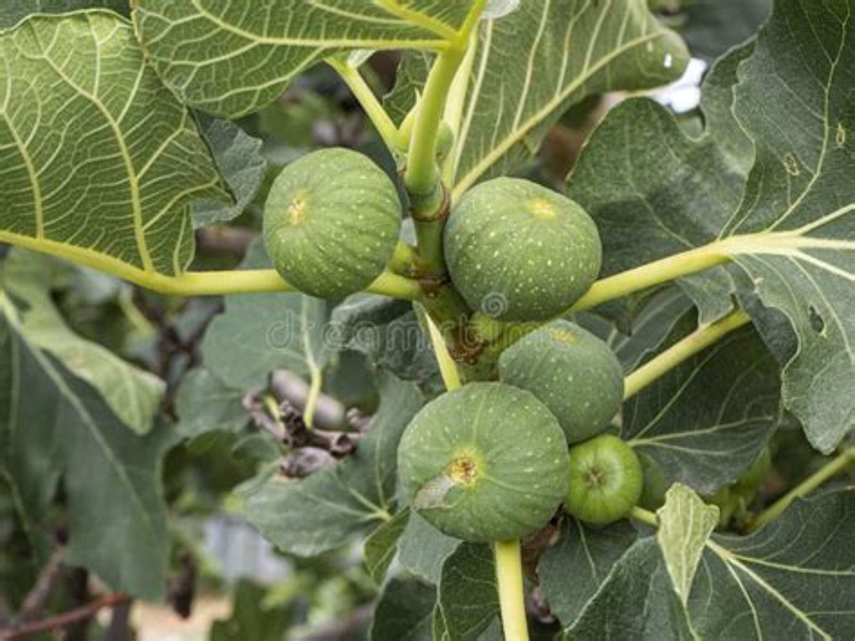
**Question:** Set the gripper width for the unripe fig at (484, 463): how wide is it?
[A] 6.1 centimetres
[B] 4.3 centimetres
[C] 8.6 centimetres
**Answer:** [B]

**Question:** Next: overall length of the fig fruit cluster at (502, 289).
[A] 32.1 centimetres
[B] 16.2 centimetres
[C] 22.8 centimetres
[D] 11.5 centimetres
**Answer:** [D]

